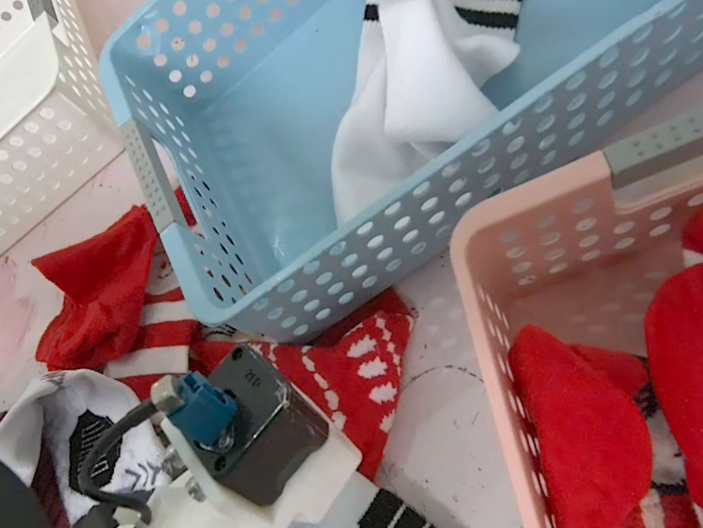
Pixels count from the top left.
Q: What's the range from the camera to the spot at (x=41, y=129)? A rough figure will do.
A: Estimated at 42 cm.
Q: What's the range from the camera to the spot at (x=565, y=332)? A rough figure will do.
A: Estimated at 31 cm.
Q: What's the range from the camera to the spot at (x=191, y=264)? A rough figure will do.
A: Estimated at 30 cm.
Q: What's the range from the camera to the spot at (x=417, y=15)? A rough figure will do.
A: Estimated at 30 cm.
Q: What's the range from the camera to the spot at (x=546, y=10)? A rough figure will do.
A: Estimated at 38 cm.
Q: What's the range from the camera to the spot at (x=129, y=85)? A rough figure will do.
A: Estimated at 39 cm.
